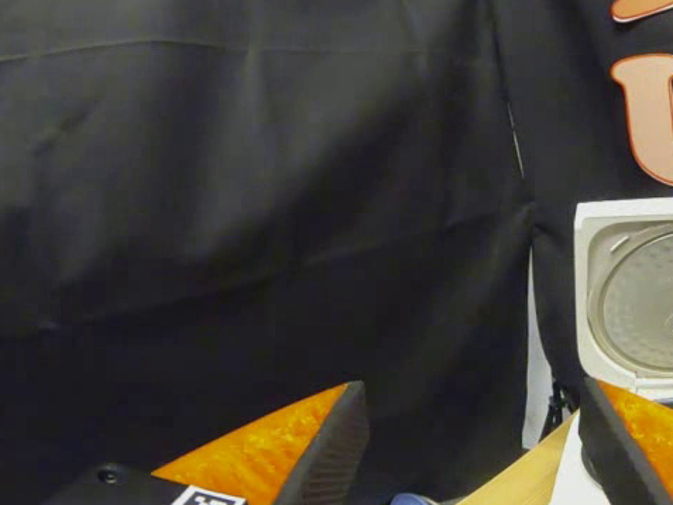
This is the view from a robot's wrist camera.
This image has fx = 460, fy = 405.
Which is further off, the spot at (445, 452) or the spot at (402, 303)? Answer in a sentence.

The spot at (445, 452) is the more distant one.

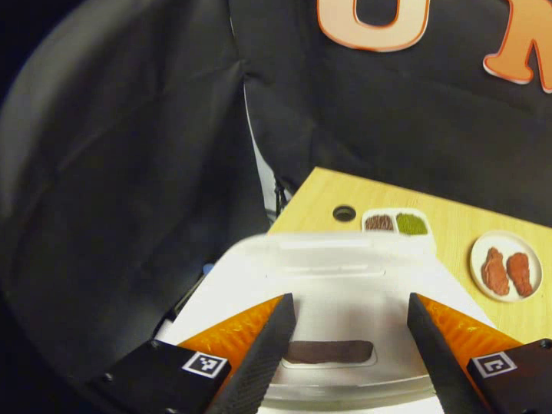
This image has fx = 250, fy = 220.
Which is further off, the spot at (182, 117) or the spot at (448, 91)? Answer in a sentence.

The spot at (182, 117) is the more distant one.

